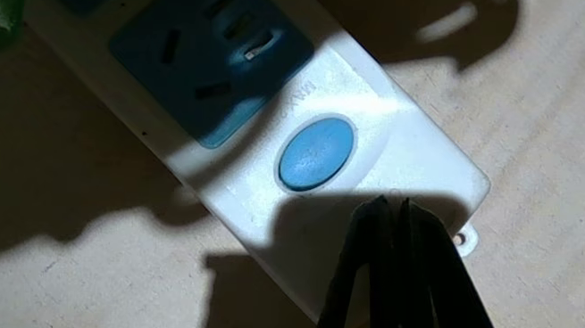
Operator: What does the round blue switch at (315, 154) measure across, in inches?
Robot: approx. 0.5 in
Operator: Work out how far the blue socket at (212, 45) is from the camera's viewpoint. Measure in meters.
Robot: approx. 0.144 m
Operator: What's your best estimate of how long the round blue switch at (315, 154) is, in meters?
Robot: approx. 0.022 m
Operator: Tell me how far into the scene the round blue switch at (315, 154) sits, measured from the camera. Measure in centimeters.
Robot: approx. 13.8 cm
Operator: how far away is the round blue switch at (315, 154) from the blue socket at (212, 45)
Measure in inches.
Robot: approx. 1.5 in
